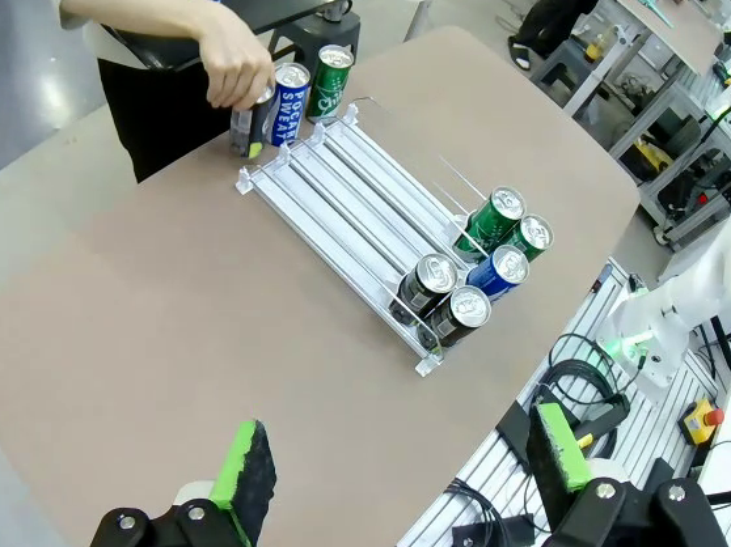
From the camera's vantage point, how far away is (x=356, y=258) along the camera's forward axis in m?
0.663

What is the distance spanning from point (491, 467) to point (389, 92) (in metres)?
0.692

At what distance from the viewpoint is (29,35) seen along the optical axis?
1787mm

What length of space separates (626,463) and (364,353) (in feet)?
2.035

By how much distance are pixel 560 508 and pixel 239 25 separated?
0.583 meters

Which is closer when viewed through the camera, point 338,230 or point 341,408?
point 341,408

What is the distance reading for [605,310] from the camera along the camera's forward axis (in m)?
0.954

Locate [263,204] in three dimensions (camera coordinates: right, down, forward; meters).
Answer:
(-0.145, -0.099, 0.666)

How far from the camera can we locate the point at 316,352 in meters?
0.597

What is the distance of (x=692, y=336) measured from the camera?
2.004 meters

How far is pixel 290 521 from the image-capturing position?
0.500 m

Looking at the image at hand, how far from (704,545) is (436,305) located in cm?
50.5

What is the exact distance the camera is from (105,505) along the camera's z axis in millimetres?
448

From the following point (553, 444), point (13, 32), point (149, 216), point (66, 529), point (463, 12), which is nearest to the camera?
point (553, 444)

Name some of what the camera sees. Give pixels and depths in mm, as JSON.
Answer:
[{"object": "rack", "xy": [339, 189], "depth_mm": 706}]

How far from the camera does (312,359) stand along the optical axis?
0.592 m

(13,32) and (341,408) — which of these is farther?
(13,32)

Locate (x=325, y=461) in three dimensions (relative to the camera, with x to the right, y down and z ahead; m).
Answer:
(-0.048, 0.227, 0.542)
